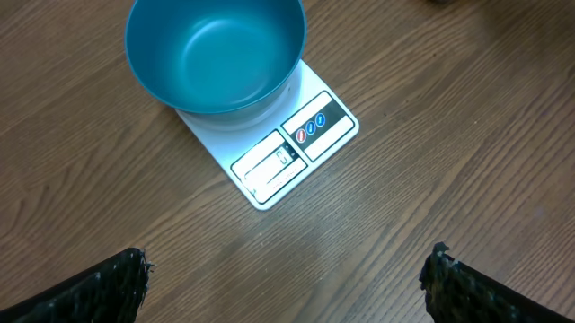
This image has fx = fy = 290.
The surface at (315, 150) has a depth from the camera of 330 millimetres.
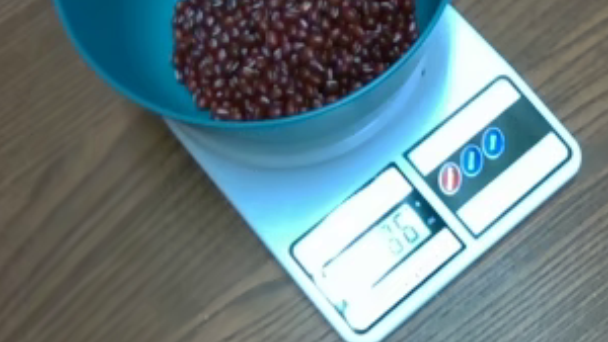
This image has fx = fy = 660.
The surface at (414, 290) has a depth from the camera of 312 millimetres.
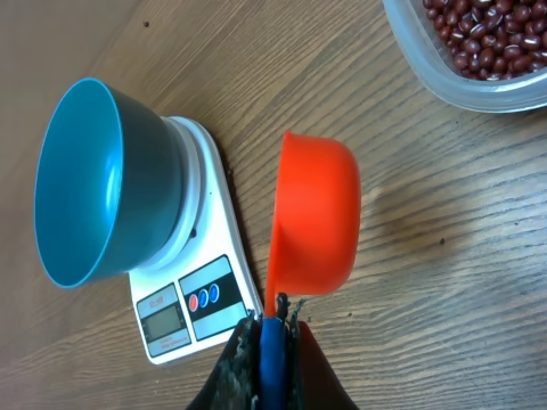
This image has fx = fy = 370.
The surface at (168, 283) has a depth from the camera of 339 millimetres.
